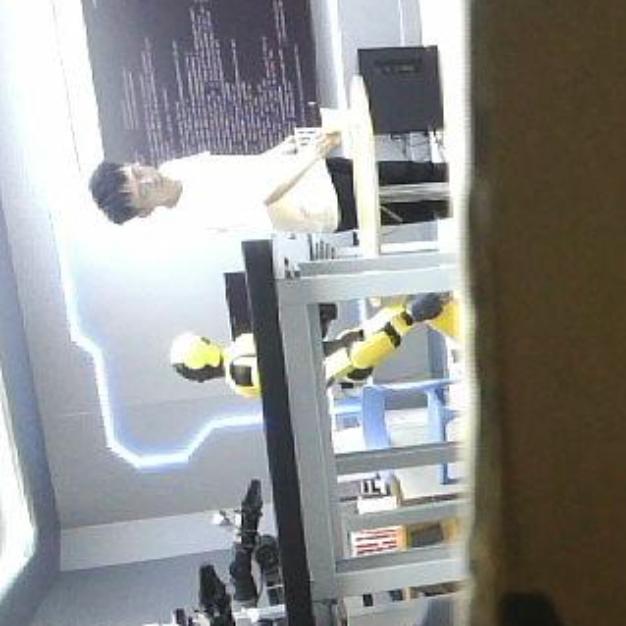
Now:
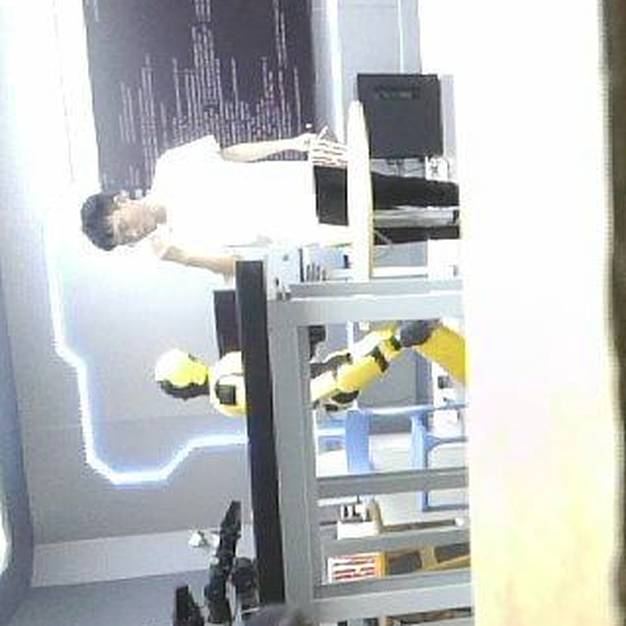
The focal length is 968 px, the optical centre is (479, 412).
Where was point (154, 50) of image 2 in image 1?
[153, 32]
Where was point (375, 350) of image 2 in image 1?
[388, 325]
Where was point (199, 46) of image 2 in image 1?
[198, 27]
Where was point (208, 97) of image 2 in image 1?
[210, 78]
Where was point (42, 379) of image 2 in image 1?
[59, 367]
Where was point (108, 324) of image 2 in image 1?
[122, 310]
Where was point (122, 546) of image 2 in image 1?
[146, 529]
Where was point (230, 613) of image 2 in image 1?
[256, 590]
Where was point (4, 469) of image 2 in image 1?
[27, 458]
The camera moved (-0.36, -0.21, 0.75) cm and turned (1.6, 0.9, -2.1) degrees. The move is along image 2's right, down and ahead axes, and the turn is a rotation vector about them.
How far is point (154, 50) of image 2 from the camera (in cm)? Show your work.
Same point in image 1: (153, 32)
Lens distortion: small
Without the rotation = (153, 32) rotated by (-1.6, -0.9, 2.1) degrees = (153, 49)
Disparity in x = 153 - 154 = -1 px, too small to triangulate
Depth: about 449.8 cm
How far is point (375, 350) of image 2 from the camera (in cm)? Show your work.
Same point in image 1: (388, 325)
Lens distortion: small
Without the rotation = (388, 325) rotated by (-1.6, -0.9, 2.1) degrees = (376, 349)
Disparity in x = 376 - 375 = 1 px, too small to triangulate
Depth: about 350.2 cm
